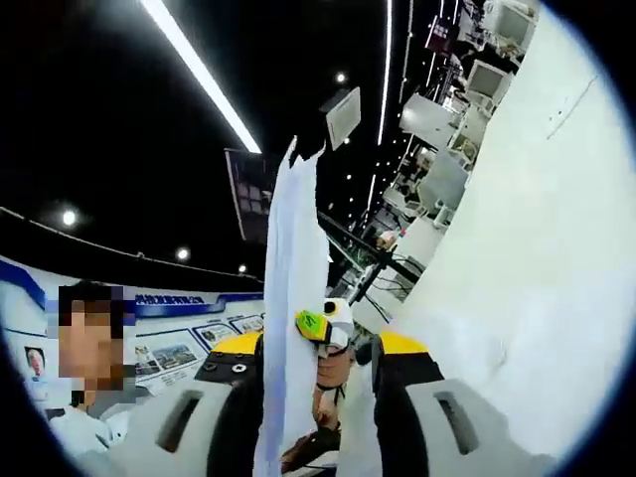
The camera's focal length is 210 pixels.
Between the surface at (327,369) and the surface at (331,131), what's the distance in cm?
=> 335.4 centimetres.
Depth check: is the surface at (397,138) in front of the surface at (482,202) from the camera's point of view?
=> No.
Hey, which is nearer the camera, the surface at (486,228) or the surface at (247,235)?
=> The surface at (486,228).
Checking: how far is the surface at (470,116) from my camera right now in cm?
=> 213.6 centimetres.
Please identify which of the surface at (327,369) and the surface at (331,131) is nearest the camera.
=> The surface at (327,369).
